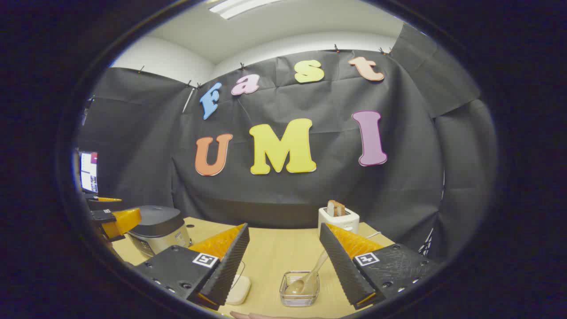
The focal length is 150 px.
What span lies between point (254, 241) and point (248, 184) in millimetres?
345

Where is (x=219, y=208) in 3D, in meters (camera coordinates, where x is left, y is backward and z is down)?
(0.377, -0.819, 0.253)

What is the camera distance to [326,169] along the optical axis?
656 millimetres

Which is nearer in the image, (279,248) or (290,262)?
(290,262)

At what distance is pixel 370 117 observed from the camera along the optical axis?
0.59m

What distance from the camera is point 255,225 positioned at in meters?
0.76

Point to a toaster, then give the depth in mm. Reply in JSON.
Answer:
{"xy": [338, 219], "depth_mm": 414}

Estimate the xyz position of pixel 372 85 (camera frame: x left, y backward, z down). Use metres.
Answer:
(-0.524, -0.575, -0.567)

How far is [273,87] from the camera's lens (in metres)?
0.81

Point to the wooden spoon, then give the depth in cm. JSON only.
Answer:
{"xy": [310, 274], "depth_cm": 23.1}

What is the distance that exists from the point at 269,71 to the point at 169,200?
1414 millimetres

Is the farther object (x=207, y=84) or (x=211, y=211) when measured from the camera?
(x=207, y=84)

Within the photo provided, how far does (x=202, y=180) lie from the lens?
0.88m

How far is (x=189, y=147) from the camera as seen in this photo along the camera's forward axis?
1011 millimetres

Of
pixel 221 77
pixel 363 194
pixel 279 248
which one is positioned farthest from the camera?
pixel 221 77

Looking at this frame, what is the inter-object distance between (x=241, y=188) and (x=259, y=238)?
322 mm

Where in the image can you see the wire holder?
(300, 288)

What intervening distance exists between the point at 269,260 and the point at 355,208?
1.585ft

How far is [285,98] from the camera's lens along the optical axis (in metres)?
0.78

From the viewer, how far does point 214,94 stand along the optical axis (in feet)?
3.34
